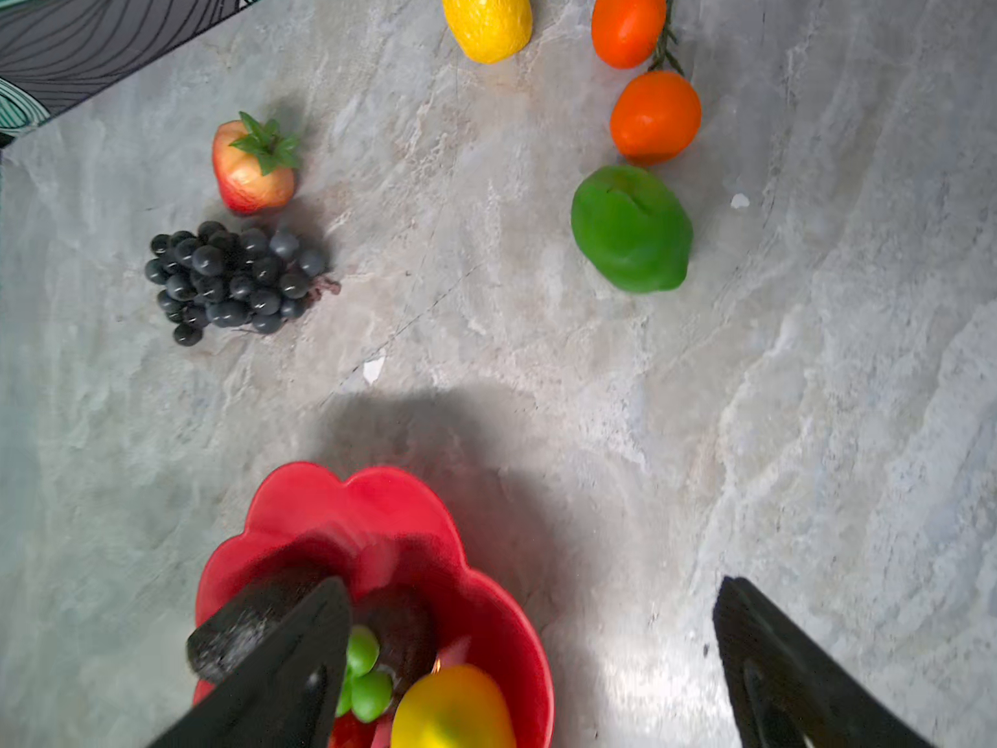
| the red scalloped fruit bowl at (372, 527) L/R of the gripper | Left. |
| the yellow lemon at (493, 23) L/R of the gripper | Left. |
| end effector to the red scalloped fruit bowl axial | 145mm. |
| the yellow lemon at (493, 23) offset above or below gripper aim (wrist camera) | Up 132mm. |
| fingers to the yellow lemon at (493, 23) forward along the approach axis | 235mm. |
